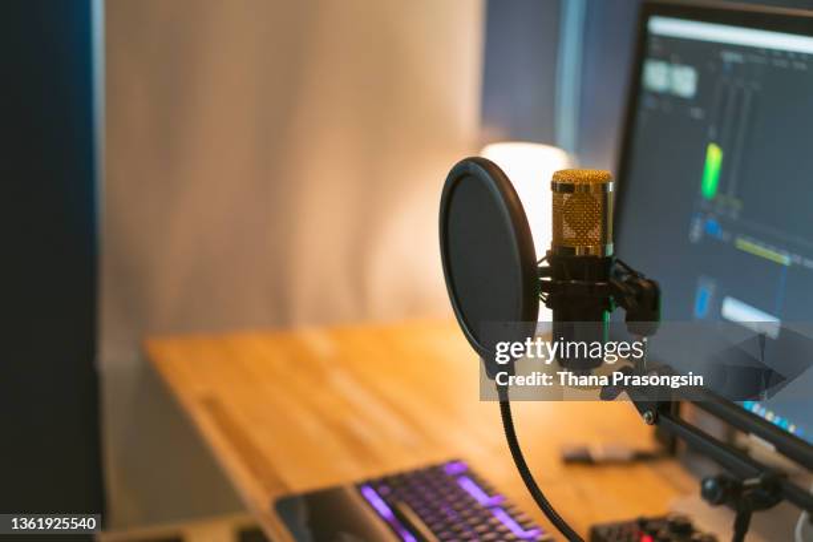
> For real, which is bigger: the microphone grille near column 582, row 211 or the warm glowing lamp?
the warm glowing lamp
> the condenser microphone broader than 0.08 ft
(yes/no)
yes
> Please check if the microphone grille near column 582, row 211's width goes beyond 0.21 ft. (yes/no)
no
